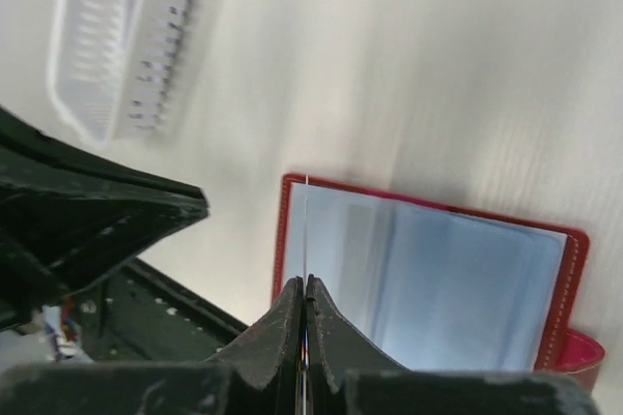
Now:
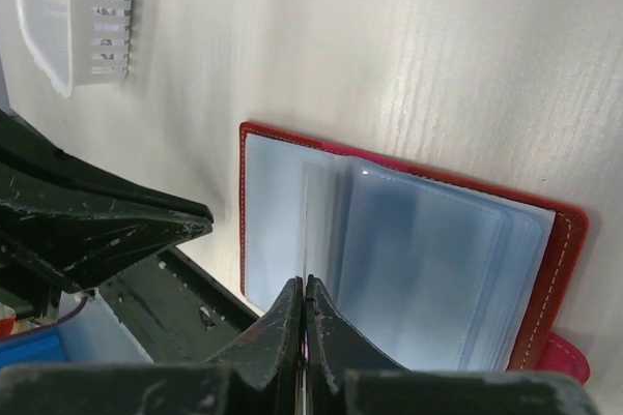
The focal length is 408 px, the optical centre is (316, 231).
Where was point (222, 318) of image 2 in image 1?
hidden
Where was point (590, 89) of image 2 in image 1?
[583, 148]
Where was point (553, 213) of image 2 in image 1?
[564, 235]
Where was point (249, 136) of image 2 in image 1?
[294, 184]
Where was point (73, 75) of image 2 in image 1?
[111, 130]
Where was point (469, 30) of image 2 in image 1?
[492, 107]
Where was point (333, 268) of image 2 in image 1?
[374, 298]
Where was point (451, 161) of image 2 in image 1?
[480, 201]
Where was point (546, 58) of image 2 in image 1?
[551, 127]
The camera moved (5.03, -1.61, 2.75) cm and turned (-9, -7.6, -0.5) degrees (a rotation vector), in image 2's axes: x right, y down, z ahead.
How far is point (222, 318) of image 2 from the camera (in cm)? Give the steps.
Same point in image 1: hidden, so can't triangulate
Depth ≈ 27.5 cm
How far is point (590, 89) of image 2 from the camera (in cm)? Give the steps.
Same point in image 1: (583, 148)
Lens distortion: small
Without the rotation = (583, 148) rotated by (9, 7.6, 0.5) degrees = (686, 68)
Parallax in x = 686 - 590 = 96 px
Pixels from centre = 686 - 316 = 370 px
Depth = (focal length × move right - pixels from centre × move ahead) / parallax = (408 × 5.03 - 370 × 2.75) / 96 = (2052.24 - 1017.5) / 96 = 1034.74 / 96 = 10.8 cm
